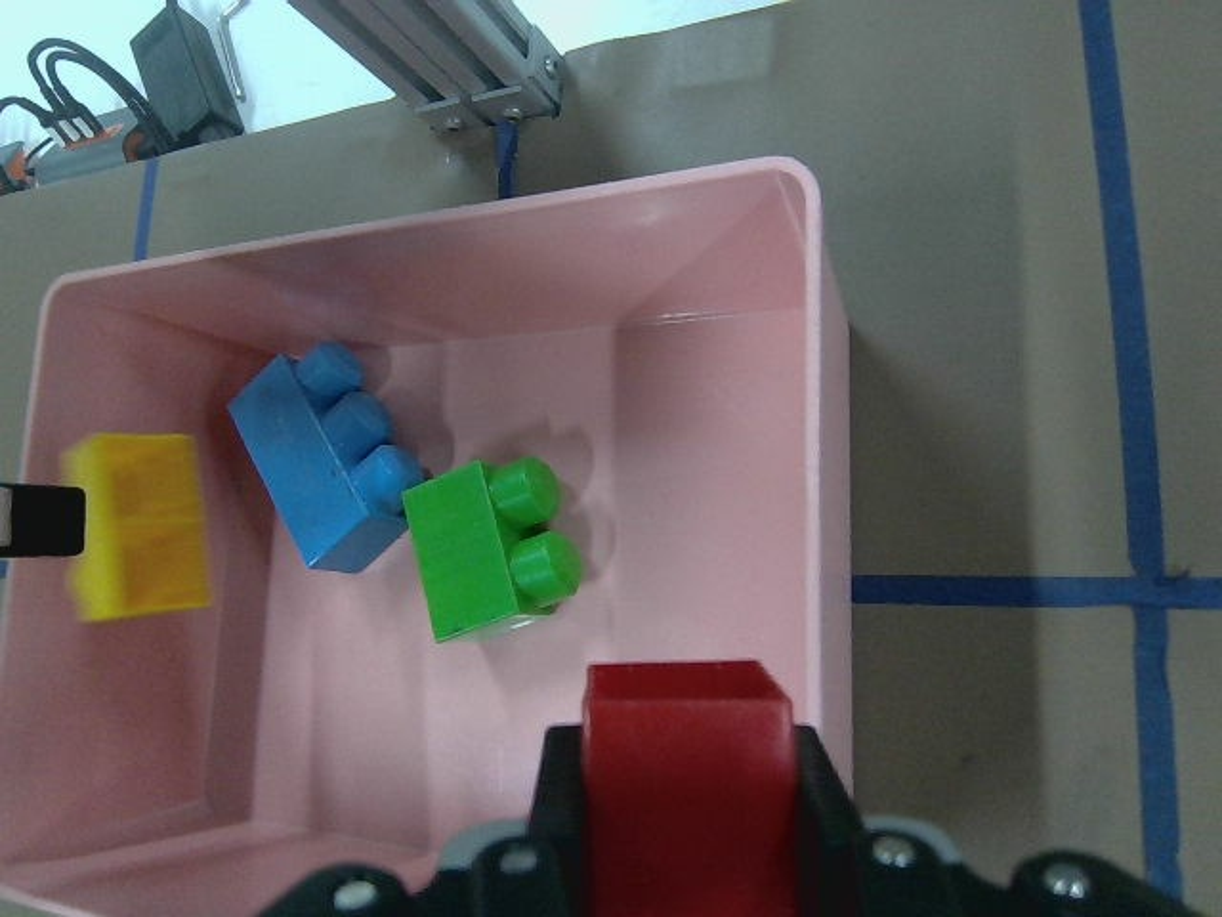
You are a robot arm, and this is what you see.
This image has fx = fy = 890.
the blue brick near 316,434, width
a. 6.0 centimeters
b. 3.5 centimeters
a
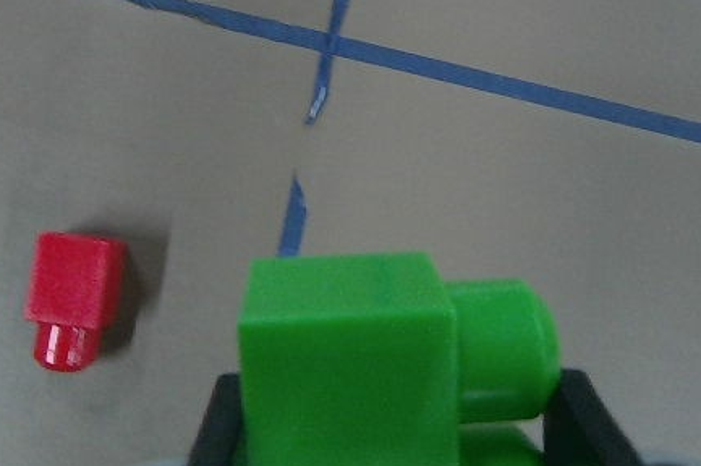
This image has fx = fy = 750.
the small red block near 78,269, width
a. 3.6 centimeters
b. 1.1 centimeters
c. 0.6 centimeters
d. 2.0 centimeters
a
